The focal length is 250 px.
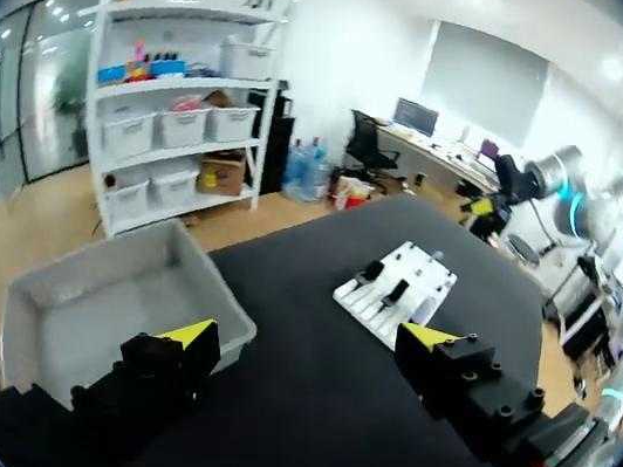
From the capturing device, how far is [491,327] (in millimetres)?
410

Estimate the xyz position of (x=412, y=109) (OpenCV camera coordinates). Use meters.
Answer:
(1.218, -1.484, 2.511)

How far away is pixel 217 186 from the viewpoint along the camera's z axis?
1663 mm

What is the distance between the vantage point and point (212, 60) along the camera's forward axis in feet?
4.438

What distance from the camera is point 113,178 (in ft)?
3.341

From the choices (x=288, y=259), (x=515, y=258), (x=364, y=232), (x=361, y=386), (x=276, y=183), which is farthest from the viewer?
(x=276, y=183)

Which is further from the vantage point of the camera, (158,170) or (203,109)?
(158,170)

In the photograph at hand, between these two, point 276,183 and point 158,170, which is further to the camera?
point 276,183

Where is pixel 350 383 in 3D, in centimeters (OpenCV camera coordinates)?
(5.4, 20.3, 28.7)

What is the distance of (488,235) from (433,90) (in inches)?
73.62

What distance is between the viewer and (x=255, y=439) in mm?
202

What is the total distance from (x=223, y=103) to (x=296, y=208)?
1066 mm

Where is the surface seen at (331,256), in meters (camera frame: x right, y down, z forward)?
(0.042, 0.048, 0.500)

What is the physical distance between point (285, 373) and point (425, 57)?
3.531 metres

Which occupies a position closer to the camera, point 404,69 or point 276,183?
point 276,183

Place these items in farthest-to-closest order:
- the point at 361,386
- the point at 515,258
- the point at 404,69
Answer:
the point at 404,69 → the point at 515,258 → the point at 361,386

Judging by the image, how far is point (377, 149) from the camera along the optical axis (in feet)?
7.319

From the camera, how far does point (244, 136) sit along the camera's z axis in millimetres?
1521

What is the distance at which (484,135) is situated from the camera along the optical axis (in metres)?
2.164

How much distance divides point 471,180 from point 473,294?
6.374 ft

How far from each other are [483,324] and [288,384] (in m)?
0.424

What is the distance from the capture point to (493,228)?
2.076 m

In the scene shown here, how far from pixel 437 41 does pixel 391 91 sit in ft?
3.349
